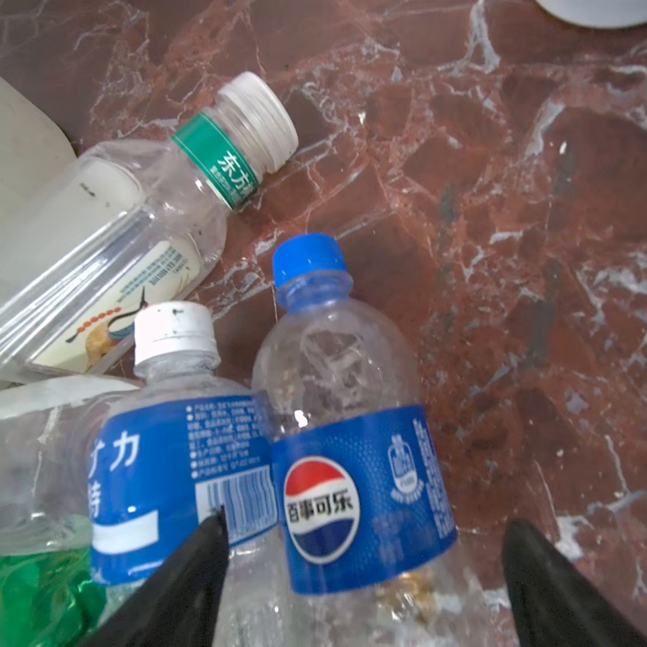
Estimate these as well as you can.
### To get farther from the blue-labelled bottle seen at 181,448, which way should the gripper slide sideways in the camera's view, right or left?
right

### The arm nudges the crushed green bottle seen at 30,600 directly toward the blue-labelled bottle seen at 181,448. In which image direction does the crushed green bottle seen at 30,600 move, right or left?
right

### In a coordinate system for this image where y increases upward, would the crushed green bottle seen at 30,600 get a higher y value than the blue-labelled bottle seen at 181,448?
no

### If the crushed green bottle seen at 30,600 were moved to the opposite side of the gripper, would it then be to the left of the gripper from the camera's view?
no

